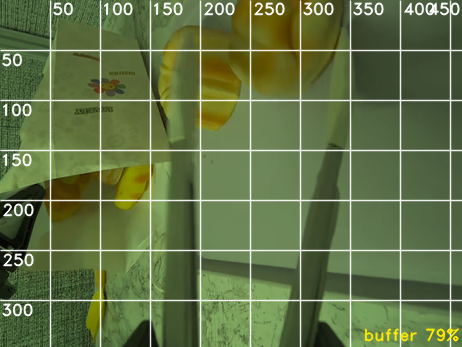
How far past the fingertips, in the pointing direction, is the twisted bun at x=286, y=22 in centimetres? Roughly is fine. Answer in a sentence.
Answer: Moving straight along its axis, the tool tip reaches the level of the twisted bun at x=286, y=22 after 12cm.
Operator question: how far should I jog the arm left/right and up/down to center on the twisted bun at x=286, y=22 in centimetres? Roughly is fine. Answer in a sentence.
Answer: For the TCP to aim directly at the twisted bun at x=286, y=22, the required in-plane correction is 3cm to the right and 8cm up.
